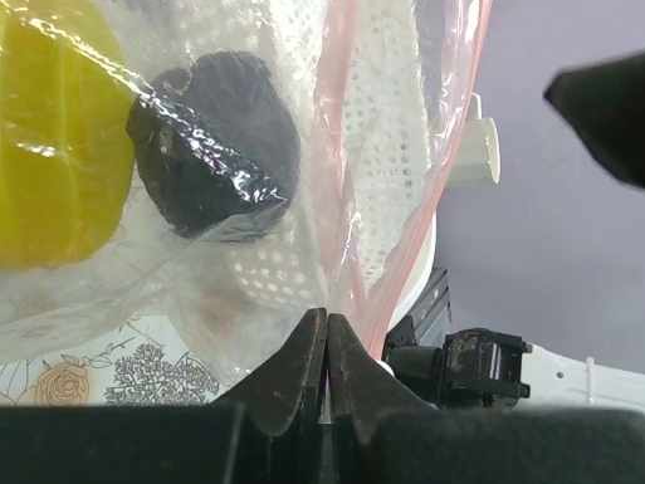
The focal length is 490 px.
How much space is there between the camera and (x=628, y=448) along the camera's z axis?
0.100 ft

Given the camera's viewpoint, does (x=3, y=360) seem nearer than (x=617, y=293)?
Yes

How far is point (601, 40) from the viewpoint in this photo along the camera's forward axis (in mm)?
629

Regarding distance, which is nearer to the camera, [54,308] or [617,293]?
[54,308]

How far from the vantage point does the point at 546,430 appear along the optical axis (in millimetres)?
31

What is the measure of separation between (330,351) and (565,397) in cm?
42.3

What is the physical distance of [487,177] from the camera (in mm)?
602

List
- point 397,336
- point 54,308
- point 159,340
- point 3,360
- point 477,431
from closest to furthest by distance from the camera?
point 477,431, point 3,360, point 54,308, point 159,340, point 397,336

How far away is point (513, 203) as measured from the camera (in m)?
0.728

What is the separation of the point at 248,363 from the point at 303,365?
24.5 cm

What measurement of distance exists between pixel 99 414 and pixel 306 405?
0.168 feet

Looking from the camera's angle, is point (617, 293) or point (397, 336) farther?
point (617, 293)

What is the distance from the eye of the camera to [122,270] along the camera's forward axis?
0.835 ft

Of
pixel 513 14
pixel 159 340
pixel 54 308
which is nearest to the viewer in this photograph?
pixel 54 308

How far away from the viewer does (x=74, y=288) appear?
0.232 m

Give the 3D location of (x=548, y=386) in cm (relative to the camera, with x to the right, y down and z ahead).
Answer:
(21.4, 13.6, 45.4)

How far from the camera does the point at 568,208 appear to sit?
0.696m

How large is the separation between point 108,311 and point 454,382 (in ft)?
1.134

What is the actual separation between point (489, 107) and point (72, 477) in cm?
75.4

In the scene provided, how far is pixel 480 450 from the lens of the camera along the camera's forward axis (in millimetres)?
31

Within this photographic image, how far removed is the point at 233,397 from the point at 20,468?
0.052 m

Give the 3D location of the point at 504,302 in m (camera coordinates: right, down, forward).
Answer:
(0.289, 0.096, 0.773)

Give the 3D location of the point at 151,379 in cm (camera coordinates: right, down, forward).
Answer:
(-9.4, 7.6, 26.9)
